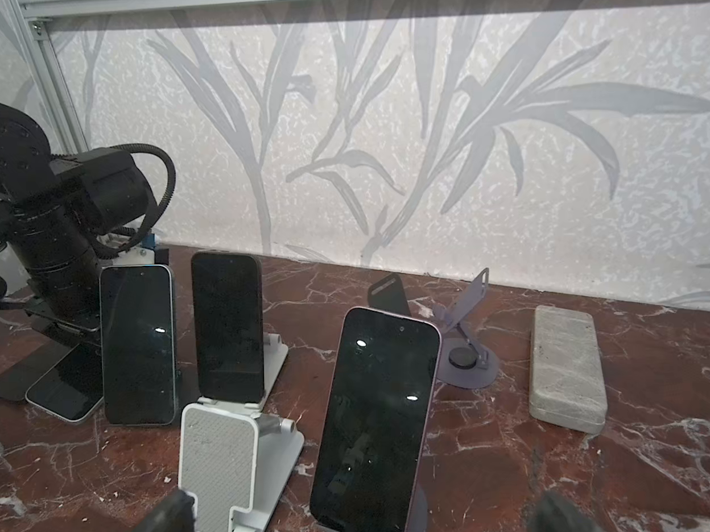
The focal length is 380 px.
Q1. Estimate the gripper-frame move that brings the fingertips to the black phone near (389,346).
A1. right by 0.7 in, down by 2.4 in and forward by 6.1 in

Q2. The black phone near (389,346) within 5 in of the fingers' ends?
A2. no

